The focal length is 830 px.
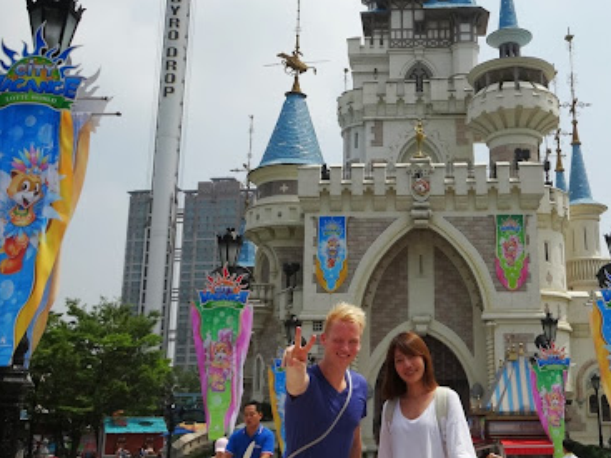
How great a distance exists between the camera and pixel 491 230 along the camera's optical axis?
3073cm

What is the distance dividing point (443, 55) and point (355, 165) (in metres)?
12.3

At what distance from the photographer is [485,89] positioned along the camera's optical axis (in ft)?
114

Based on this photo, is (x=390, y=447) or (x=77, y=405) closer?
(x=390, y=447)

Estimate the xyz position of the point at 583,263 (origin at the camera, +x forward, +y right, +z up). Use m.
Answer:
(38.55, 13.17, -1.67)

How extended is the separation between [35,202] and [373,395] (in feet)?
79.0

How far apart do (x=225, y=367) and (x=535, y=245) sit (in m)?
17.1

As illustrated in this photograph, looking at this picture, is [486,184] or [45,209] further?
[486,184]

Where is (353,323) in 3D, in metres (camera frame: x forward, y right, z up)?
(4.07, 0.24, -0.46)

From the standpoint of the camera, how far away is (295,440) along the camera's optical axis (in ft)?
13.1

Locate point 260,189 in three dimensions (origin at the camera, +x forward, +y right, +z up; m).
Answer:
(36.00, -1.89, 1.71)

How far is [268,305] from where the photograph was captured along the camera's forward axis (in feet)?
114

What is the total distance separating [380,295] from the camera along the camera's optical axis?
32.1 meters

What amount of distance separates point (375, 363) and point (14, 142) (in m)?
24.7

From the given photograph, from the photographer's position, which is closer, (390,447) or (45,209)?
(390,447)

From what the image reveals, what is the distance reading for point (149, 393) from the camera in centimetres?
3668

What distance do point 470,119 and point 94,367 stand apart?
61.8 feet

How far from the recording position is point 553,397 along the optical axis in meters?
20.2

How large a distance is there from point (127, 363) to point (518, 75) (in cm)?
2056

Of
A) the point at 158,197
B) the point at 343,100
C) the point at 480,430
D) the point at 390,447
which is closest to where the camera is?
the point at 390,447

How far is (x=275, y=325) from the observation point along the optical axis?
114ft

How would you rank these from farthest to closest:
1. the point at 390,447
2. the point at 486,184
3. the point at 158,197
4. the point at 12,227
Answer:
the point at 158,197 > the point at 486,184 > the point at 12,227 > the point at 390,447

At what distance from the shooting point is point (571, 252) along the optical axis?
39455 millimetres
